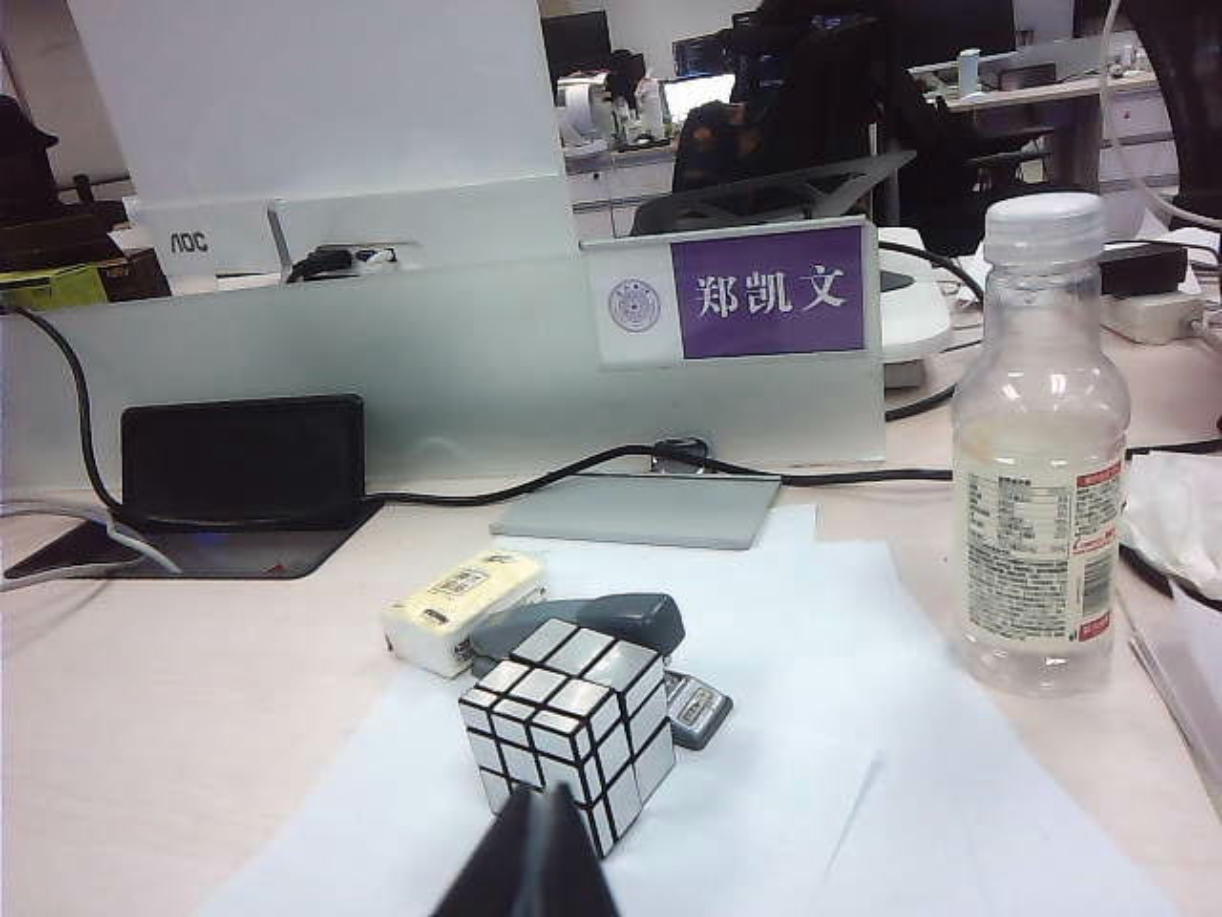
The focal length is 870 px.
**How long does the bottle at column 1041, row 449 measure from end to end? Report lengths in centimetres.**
Around 21 cm long.

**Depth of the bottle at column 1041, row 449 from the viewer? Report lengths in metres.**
Looks like 0.33 m.

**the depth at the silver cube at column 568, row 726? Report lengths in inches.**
12 in or so.

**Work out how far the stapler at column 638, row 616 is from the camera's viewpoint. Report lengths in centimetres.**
I'd estimate 37 cm.

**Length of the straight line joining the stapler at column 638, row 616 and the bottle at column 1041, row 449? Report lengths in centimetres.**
roughly 17 cm

